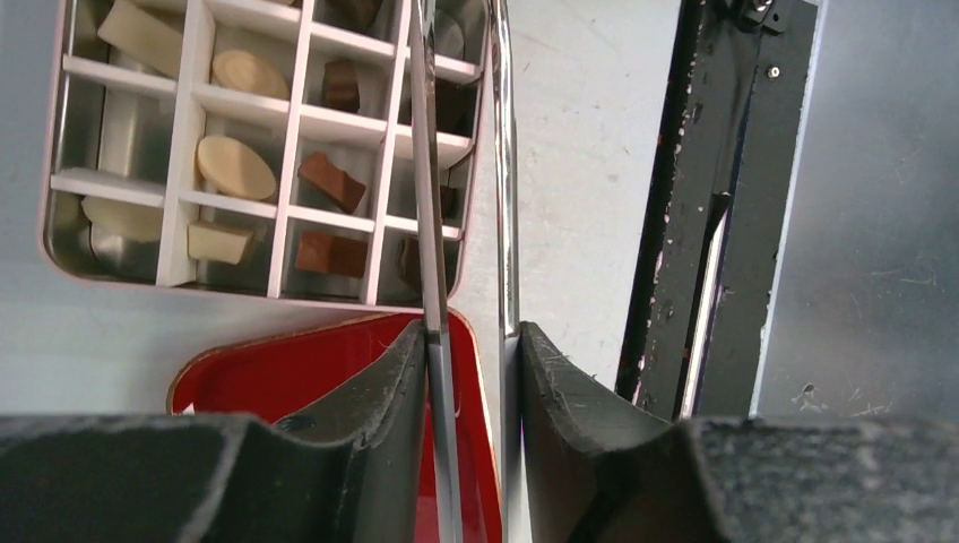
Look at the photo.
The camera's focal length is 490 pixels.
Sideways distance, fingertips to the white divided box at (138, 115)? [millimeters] left: 174 millimeters
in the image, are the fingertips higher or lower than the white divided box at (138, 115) lower
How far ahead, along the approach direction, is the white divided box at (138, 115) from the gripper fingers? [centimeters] 13.9 centimeters
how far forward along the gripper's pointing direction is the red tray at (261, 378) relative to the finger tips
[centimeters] 4.7 centimeters
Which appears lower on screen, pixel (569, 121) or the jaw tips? the jaw tips
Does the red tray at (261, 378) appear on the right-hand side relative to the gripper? no
